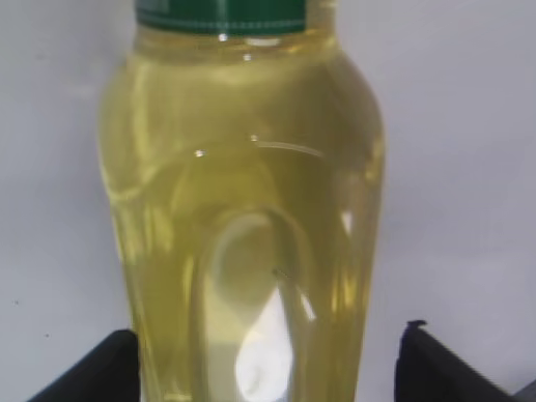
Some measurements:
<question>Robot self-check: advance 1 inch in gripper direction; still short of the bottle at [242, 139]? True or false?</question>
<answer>True.</answer>
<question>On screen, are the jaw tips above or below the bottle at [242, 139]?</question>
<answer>Below.</answer>
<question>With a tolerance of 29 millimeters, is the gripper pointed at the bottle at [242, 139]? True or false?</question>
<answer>False.</answer>
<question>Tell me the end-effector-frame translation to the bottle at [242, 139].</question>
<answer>8 millimeters to the left / 45 millimeters up / 47 millimeters forward.</answer>
